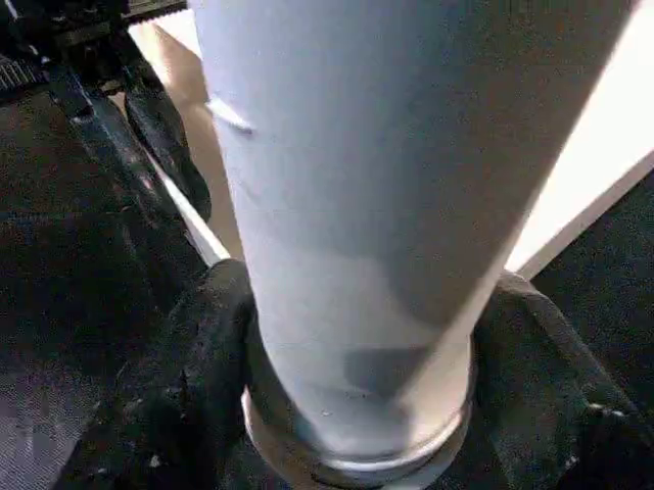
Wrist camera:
> distance from camera to pixel [411, 441]?
1: 11.7 cm
2: 5.9 cm
3: 16.4 cm
4: 8.3 cm
4
> From where the camera sits, does pixel [420, 205] lie nearer than pixel [406, 458]?
1: No
2: Yes
2
> Check which of pixel [444, 140] and pixel [159, 418] is farther from the camera.
1: pixel [444, 140]
2: pixel [159, 418]
2
> Please report the distance between the lens and pixel [362, 446].
1: 8.2 cm
2: 17.5 cm
3: 37.3 cm
4: 3.9 cm
1
> Given 20 cm, is pixel [395, 455] nearer the camera than that?
1: Yes
2: No
1
> So how far is pixel [420, 205] from pixel [411, 441]?
1: 5.8 cm
2: 8.2 cm
1
> I'd like to know the distance between pixel [159, 418] and pixel [406, 458].
1: 11.2 cm
2: 5.1 cm
2
> dist pixel [395, 455] to pixel [444, 140]?
1: 6.9 cm
2: 3.8 cm
1
